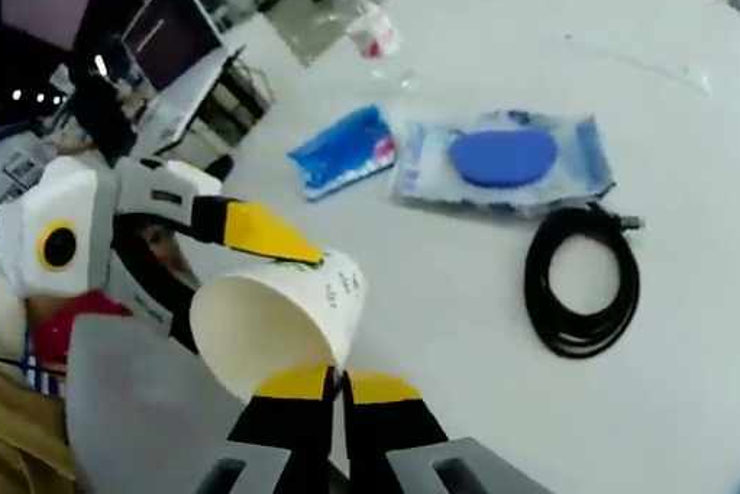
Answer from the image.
### If the photo is revealed on screen with a downward wipe, which of the small blue packet seen at (354, 148) or the paper cup shows up first?
the small blue packet

### Suppose the small blue packet seen at (354, 148) and the paper cup traded spots. Would the small blue packet seen at (354, 148) then be nearer the camera than the paper cup?
yes

### Suppose we store range-from-camera for the paper cup and the small blue packet seen at (354, 148). Which gets the maximum of the two ranges, the paper cup or the small blue packet seen at (354, 148)?
the small blue packet

